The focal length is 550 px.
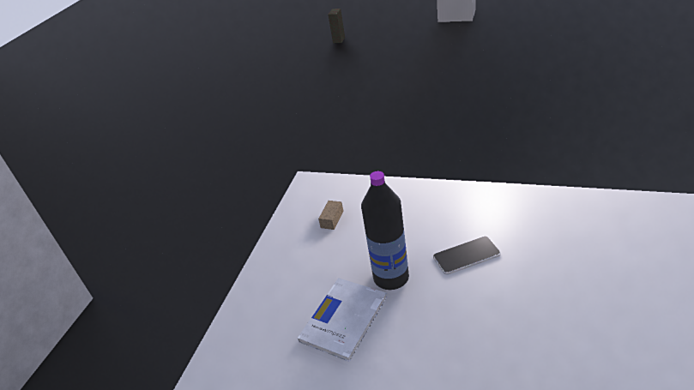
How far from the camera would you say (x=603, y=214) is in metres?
1.404

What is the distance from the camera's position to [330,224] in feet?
4.903

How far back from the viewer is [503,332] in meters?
1.176

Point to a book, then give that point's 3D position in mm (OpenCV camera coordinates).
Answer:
[342, 319], at (-10, 282, 1243)

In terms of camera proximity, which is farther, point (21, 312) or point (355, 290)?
point (21, 312)

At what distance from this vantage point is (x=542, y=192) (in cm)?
150.3

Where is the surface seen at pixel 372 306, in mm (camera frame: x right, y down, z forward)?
(59, 256, 1260)

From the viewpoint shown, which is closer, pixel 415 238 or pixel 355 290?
pixel 355 290

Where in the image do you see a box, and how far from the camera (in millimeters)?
(331, 214), 1501 millimeters

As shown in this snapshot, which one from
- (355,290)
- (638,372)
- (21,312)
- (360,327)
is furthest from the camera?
(21,312)

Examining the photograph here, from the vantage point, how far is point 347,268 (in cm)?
138.5

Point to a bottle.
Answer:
(385, 234)

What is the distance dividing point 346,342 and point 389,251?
219 mm

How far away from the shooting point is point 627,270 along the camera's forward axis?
125.7 cm

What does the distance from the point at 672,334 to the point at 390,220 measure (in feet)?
1.983

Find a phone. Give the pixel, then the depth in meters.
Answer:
(466,255), 1.353 meters

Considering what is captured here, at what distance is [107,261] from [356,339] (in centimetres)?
168.2

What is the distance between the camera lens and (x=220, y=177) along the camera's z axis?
2855 millimetres

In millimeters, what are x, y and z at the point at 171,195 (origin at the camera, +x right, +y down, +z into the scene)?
(-900, 5, 2792)

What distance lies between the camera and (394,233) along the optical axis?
1.204 metres

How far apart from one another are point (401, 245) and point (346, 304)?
7.52 inches
